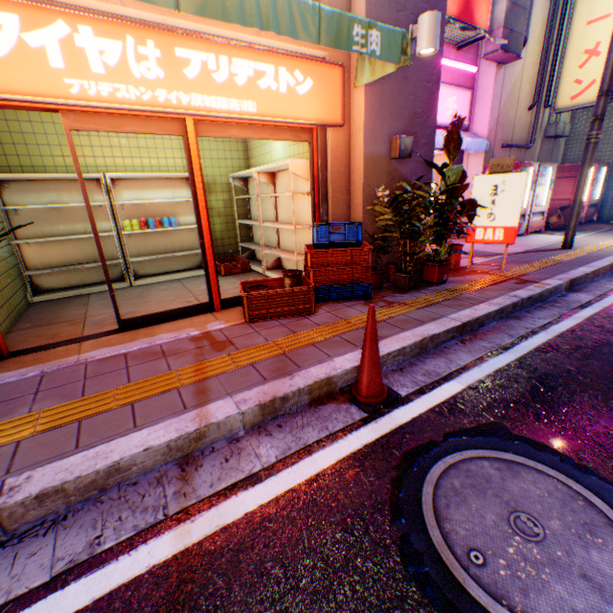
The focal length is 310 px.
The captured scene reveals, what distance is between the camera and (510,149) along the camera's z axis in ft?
31.1

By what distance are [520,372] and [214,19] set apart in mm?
4159

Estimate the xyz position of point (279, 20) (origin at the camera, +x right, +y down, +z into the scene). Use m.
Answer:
(-0.25, -2.61, 2.79)

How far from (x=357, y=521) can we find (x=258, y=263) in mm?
5875

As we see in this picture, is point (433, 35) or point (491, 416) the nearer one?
point (491, 416)

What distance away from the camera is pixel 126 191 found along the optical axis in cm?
580

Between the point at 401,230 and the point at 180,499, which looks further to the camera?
the point at 401,230

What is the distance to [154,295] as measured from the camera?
527 cm

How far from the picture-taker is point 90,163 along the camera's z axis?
216 inches

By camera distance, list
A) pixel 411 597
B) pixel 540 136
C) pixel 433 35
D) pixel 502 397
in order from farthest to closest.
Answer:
pixel 540 136, pixel 433 35, pixel 502 397, pixel 411 597

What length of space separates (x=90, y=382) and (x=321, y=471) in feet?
7.26

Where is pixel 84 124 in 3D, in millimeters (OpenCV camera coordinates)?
(-2279, -1866, 3150)

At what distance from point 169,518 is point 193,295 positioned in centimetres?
385

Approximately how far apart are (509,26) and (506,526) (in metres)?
10.5

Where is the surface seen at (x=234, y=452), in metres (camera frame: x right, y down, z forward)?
(-0.51, 1.04, 2.18)

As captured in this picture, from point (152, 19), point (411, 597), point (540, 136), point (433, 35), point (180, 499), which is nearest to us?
point (411, 597)

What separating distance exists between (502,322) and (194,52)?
4.86 meters

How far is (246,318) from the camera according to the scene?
3891 millimetres

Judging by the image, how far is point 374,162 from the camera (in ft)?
15.3

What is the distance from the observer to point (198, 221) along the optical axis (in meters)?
3.98

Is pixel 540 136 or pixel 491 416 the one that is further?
pixel 540 136

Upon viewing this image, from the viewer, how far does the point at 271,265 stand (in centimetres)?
636

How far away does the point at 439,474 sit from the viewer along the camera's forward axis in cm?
195
